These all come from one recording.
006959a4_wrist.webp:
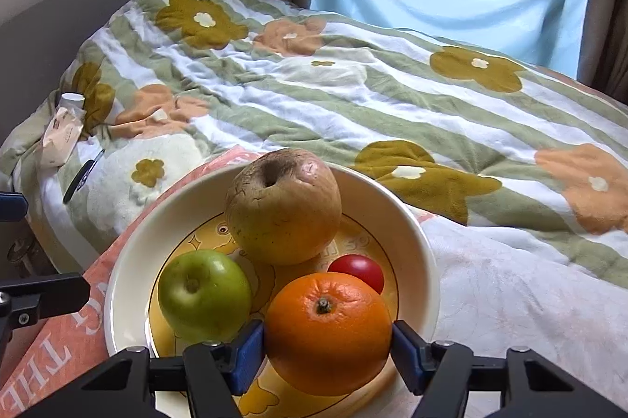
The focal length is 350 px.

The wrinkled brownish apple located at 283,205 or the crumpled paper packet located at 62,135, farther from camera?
Of the wrinkled brownish apple located at 283,205 and the crumpled paper packet located at 62,135, the more distant from the viewpoint is the crumpled paper packet.
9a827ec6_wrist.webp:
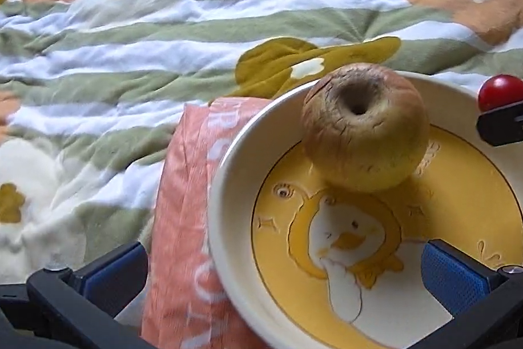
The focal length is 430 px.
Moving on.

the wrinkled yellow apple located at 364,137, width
Measured across, the wrinkled yellow apple located at 364,137 comes to 67 millimeters.
